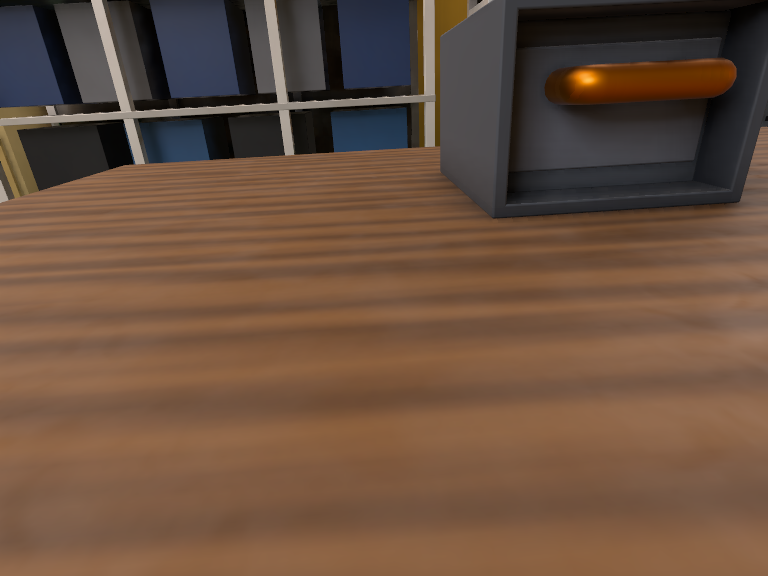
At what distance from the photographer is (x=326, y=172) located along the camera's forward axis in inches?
23.47

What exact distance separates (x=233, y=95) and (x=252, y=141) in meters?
0.259

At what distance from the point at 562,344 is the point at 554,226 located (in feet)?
0.548

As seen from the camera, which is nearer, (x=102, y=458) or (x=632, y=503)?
(x=632, y=503)

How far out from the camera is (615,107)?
34.9 cm

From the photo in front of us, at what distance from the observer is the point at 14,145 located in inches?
84.22

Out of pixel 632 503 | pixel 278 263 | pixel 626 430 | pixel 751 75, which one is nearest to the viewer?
pixel 632 503

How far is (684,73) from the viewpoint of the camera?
0.296 metres

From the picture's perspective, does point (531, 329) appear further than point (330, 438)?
Yes

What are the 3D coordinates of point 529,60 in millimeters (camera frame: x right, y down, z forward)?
(110, -172, 331)

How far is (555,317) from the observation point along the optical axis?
19.3 cm

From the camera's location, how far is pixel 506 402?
142mm

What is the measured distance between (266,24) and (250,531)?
1.847 meters

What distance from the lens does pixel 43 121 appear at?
5.209 ft

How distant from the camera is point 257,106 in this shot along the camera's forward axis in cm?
161.1

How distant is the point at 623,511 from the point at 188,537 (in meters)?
0.103

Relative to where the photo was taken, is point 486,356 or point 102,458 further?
point 486,356

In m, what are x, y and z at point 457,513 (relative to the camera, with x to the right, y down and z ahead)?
(0.018, 0.055, 0.106)

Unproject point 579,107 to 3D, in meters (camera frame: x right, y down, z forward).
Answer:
(0.155, -0.143, 0.347)

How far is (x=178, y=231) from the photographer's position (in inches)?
14.02

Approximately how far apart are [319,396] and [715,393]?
0.129m

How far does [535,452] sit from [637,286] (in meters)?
0.135

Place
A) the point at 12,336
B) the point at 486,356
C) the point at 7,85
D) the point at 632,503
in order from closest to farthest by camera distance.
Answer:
the point at 632,503 < the point at 486,356 < the point at 12,336 < the point at 7,85
